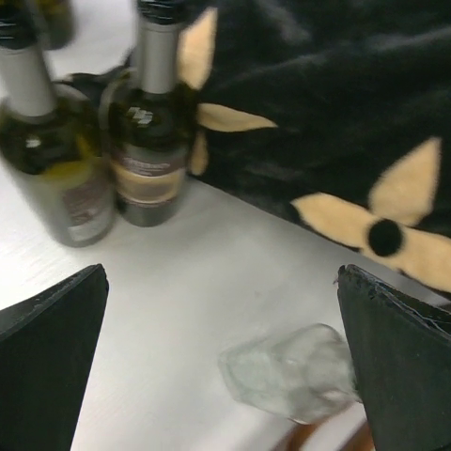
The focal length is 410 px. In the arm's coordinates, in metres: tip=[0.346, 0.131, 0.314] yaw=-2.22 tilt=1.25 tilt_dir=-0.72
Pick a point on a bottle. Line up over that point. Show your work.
Bottle: at (46, 131)
Going straight down, the gripper lands at: (159, 341)
Error right in the picture ≈ -0.093 m
Error up in the picture ≈ 0.109 m
Picture right, in the arm's axes = (cos(yaw), sin(yaw)) = (cos(-2.22), sin(-2.22)) = (-0.605, -0.797)
Picture up, in the arm's axes = (-sin(yaw), cos(yaw)) = (0.797, -0.605)
Move = error right × picture right + error up × picture up = -0.093 × (-0.605, -0.797) + 0.109 × (0.797, -0.605) = (0.143, 0.008) m
Target = tip + move = (0.346, 0.131) + (0.143, 0.008) = (0.489, 0.139) m
Length of the move = √(0.143² + 0.008²) = 0.143 m
Lined up before moving (within 0.02 m)? 0.143 ≥ 0.02, so no
